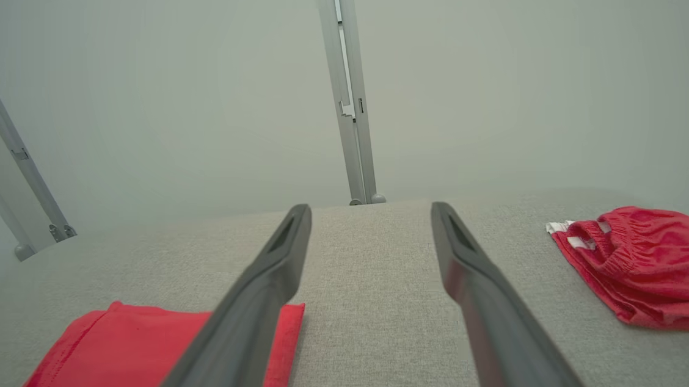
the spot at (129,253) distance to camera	0.460 metres.
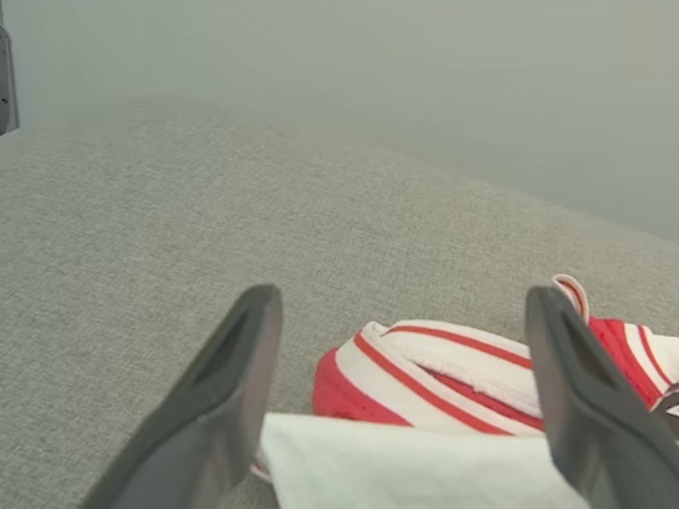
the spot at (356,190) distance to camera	0.381 metres.
